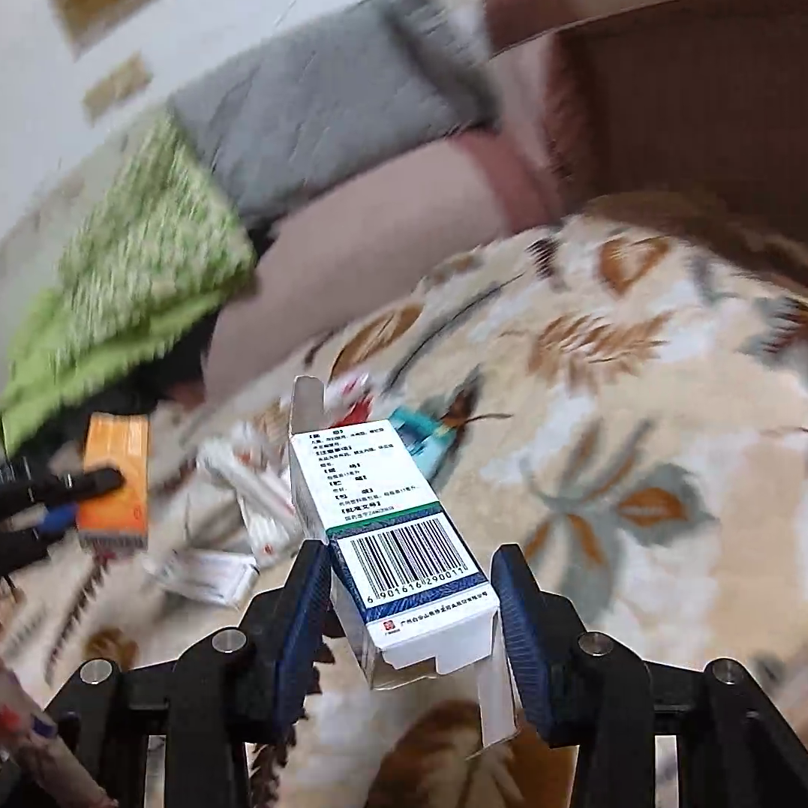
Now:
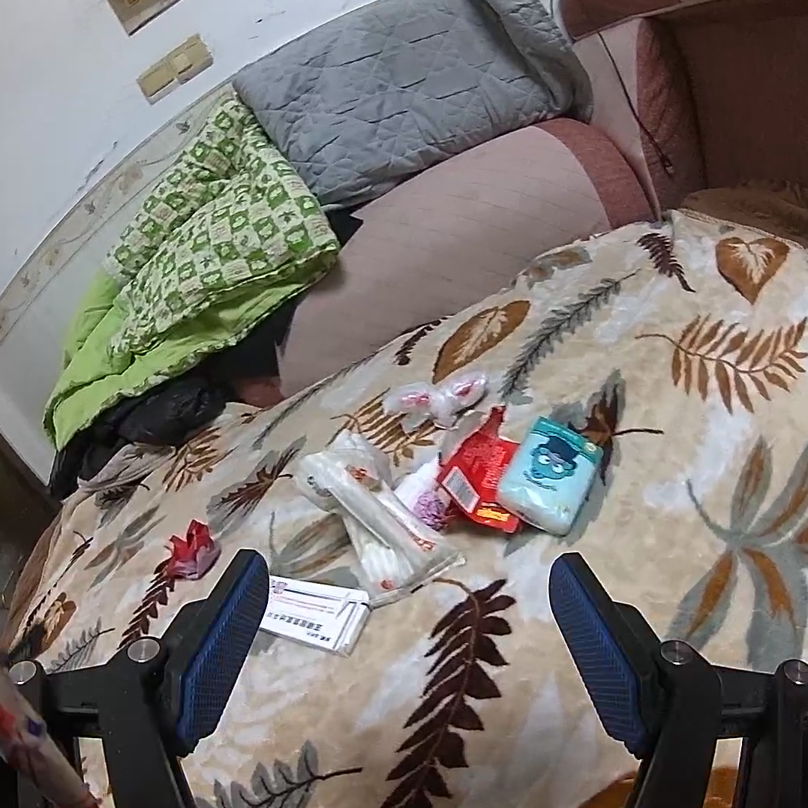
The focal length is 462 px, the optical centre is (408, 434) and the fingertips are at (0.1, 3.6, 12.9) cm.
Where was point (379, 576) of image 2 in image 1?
[263, 542]
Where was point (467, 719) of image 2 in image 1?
[323, 654]
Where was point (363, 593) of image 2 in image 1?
[252, 558]
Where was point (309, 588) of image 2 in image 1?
[211, 556]
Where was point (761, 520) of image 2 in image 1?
[582, 488]
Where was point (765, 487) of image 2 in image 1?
[592, 460]
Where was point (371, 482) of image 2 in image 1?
[255, 464]
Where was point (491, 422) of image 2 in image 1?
[356, 412]
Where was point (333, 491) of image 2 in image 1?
[223, 472]
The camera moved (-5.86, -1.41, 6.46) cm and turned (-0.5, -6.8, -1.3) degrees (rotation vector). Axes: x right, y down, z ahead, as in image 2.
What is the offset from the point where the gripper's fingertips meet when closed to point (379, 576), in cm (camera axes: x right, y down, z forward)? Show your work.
Same point in image 1: (263, 542)
Lens distortion: too large to triangulate
Depth by eye ≈ 30.7 cm
Right of the camera ≈ -2.0 cm
Down from the camera ≈ 9.7 cm
Offset = (right, down, depth) − fingertips = (-2.0, 9.7, 30.7) − (0.1, 3.6, 12.9) = (-2.1, 6.1, 17.8) cm
Is that point where the fingertips would close? no
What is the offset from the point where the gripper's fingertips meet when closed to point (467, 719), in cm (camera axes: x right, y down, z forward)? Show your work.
Same point in image 1: (323, 654)
Lens distortion: too large to triangulate
Depth by eye ≈ 21.7 cm
Right of the camera ≈ 3.3 cm
Down from the camera ≈ 15.6 cm
Offset = (right, down, depth) − fingertips = (3.3, 15.6, 21.7) − (0.1, 3.6, 12.9) = (3.2, 12.0, 8.8) cm
Is that point where the fingertips would close? no
